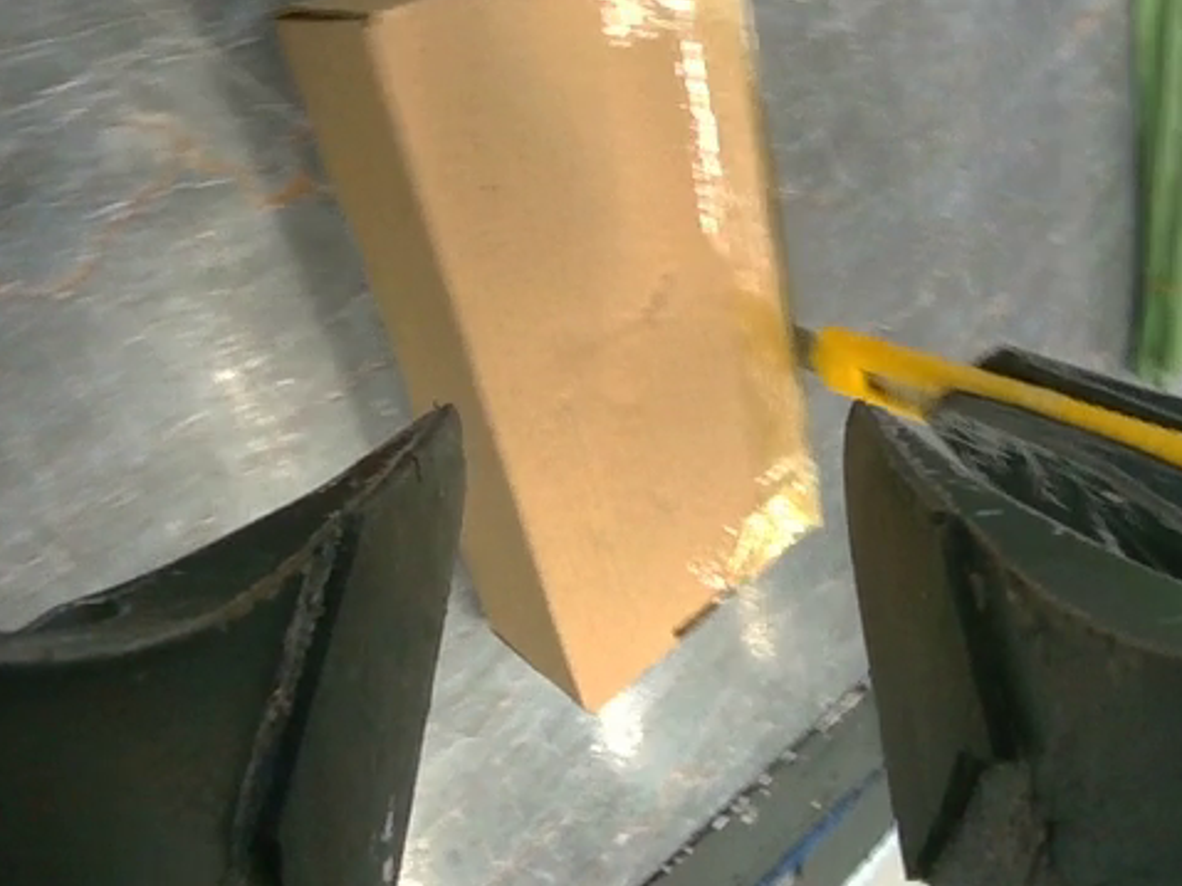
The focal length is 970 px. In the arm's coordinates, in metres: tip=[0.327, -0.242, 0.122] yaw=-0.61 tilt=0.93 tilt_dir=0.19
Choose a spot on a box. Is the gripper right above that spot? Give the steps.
Box: at (577, 283)
Spot straight below the gripper: (327, 306)
Error right in the image ≈ 0.034 m
Error up in the image ≈ 0.008 m
Image right, in the arm's axes = (cos(yaw), sin(yaw)) = (cos(-0.61), sin(-0.61)) = (0.820, -0.573)
Image up, in the arm's axes = (-sin(yaw), cos(yaw)) = (0.573, 0.820)
Move = error right × image right + error up × image up = 0.034 × (0.820, -0.573) + 0.008 × (0.573, 0.820) = (0.032, -0.013) m
Target = tip + move = (0.327, -0.242) + (0.032, -0.013) = (0.359, -0.255) m
Distance to move = √(0.032² + (-0.013)²) = 0.035 m
Lined up (within 0.02 m)? 0.035 ≥ 0.02, so no
